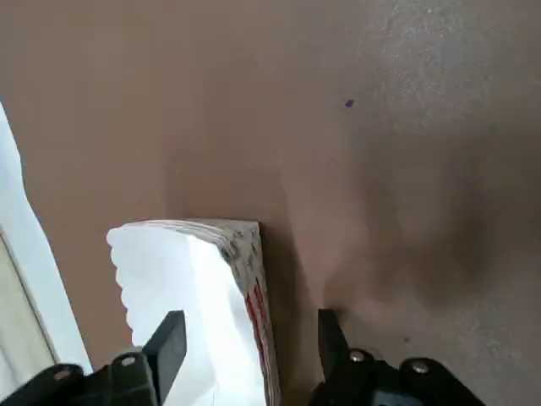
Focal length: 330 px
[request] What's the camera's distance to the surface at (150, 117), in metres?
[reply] Roughly 0.188 m
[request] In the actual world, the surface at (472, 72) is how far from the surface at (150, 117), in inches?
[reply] Roughly 6.2 in
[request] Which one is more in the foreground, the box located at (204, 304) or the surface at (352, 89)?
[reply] The surface at (352, 89)
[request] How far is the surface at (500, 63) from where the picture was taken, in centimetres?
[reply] Roughly 10.0 cm
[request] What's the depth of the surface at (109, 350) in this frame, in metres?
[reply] Roughly 0.290 m
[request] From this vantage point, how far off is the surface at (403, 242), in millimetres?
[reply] Roughly 129 mm
